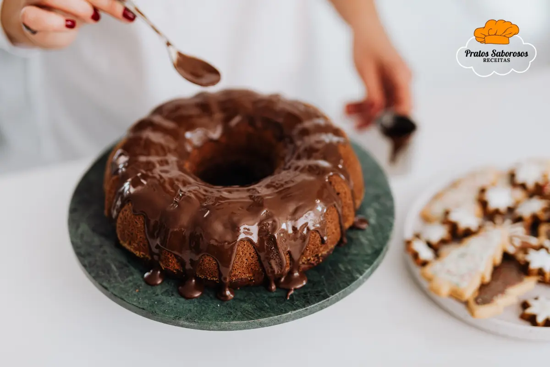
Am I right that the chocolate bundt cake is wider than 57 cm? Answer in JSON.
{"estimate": false}
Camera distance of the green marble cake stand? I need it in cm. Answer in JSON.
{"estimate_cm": 67}
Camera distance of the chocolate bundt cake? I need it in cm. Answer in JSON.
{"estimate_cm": 69}
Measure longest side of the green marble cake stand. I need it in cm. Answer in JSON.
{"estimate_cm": 27}
